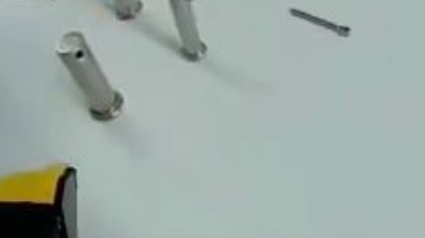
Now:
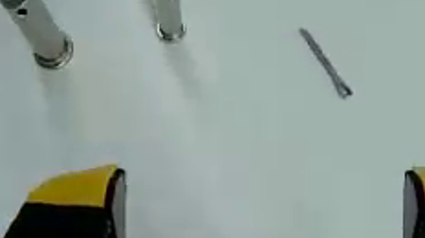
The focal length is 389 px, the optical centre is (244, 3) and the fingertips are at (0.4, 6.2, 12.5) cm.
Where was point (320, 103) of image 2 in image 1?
[332, 52]
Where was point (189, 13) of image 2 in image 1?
[203, 29]
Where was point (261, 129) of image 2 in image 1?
[299, 81]
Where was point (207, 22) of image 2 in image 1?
[221, 34]
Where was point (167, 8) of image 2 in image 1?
[186, 22]
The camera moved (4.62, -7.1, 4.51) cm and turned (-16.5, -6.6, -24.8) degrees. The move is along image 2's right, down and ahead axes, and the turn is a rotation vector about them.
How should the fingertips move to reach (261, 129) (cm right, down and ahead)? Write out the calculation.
In image 1: (299, 81)
Lens distortion: small
With the camera's turn undone = (299, 81) rotated by (16.5, 6.6, 24.8) degrees = (329, -3)
Disparity in y = -3 − 129 = -132 px
Pixels from centre = -3 − 3 = -6 px
Depth = (focal length × move down − pixels from centre × move ahead) ÷ disparity = (389 × (-7.1) − (-6) × 4.51) ÷ (-132) = (-2761.9 − (-27.06)) ÷ (-132) = -2734.84 ÷ (-132) = 20.7 cm
Right of the camera ≈ 0.9 cm
Down from the camera ≈ 7.0 cm
Offset = (right, down, depth) − fingertips = (0.9, 7.0, 20.7) − (0.4, 6.2, 12.5) = (0.5, 0.8, 8.2) cm
Between the fingers? no
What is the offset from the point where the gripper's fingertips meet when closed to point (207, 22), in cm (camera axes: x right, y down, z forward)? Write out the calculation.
In image 1: (221, 34)
Lens distortion: small
With the camera's turn undone = (221, 34) rotated by (16.5, 6.6, 24.8) degrees = (278, -79)
Disparity in y = -79 − 22 = -101 px
Pixels from centre = -79 − 3 = -82 px
Depth = (focal length × move down − pixels from centre × move ahead) ÷ disparity = (389 × (-7.1) − (-82) × 4.51) ÷ (-101) = (-2761.9 − (-369.82)) ÷ (-101) = -2392.08 ÷ (-101) = 23.7 cm
Right of the camera = (x − centre x) × depth ÷ focal length = (207 − 244) × 23.7 ÷ 389 = -2.3 cm
Down from the camera = (y − centre y) × depth ÷ focal length = (22 − 3) × 23.7 ÷ 389 = 1.2 cm
Offset = (right, down, depth) − fingertips = (-2.3, 1.2, 23.7) − (0.4, 6.2, 12.5) = (-2.7, -5.0, 11.2) cm
Between the fingers? no
